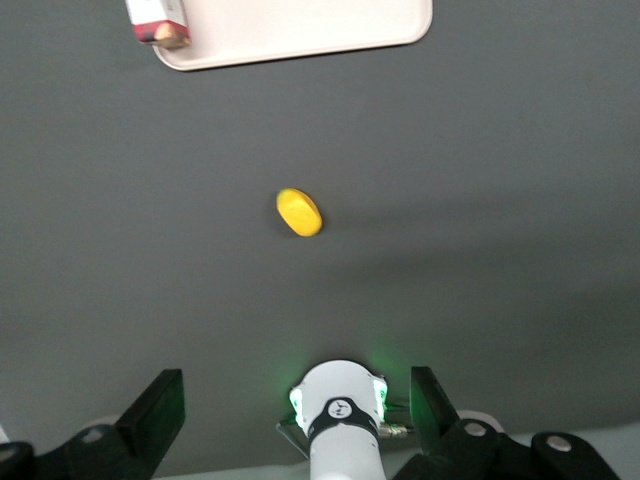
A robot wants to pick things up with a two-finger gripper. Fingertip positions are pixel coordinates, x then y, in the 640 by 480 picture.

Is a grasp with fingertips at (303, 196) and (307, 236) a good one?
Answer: No

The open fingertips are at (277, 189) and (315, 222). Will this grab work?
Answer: No

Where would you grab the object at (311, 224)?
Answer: [[284, 223], [317, 196]]

